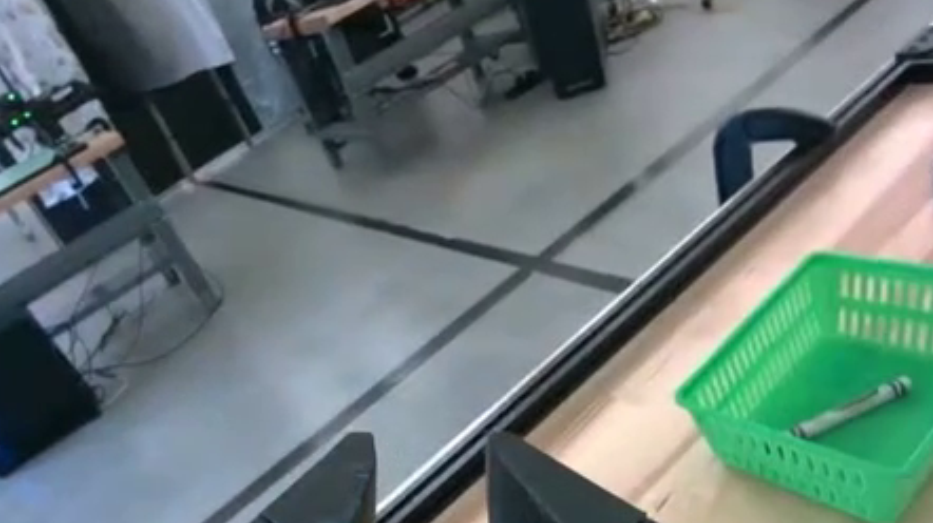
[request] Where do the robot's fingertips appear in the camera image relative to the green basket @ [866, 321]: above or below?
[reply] below
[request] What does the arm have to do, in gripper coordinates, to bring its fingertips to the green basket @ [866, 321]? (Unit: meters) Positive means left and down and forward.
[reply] [-0.285, 0.069, 0.295]
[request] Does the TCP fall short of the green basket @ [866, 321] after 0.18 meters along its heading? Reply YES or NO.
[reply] YES
